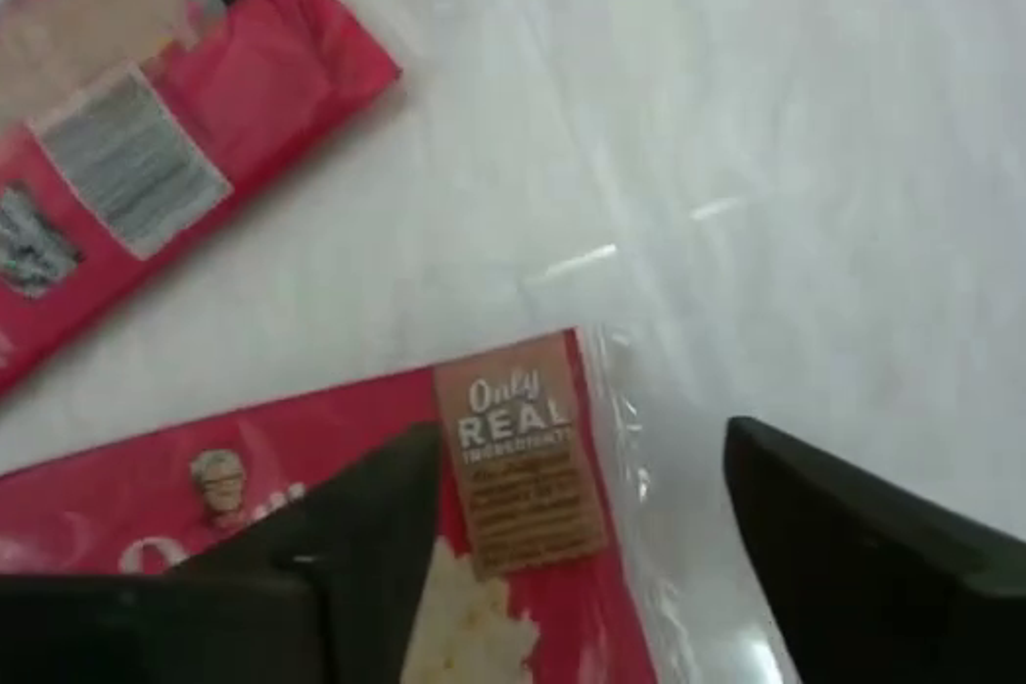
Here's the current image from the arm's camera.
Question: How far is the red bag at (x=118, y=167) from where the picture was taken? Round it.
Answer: 13 centimetres

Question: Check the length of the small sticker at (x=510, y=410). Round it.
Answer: 4 centimetres

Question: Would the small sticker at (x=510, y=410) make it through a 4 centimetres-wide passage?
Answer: yep

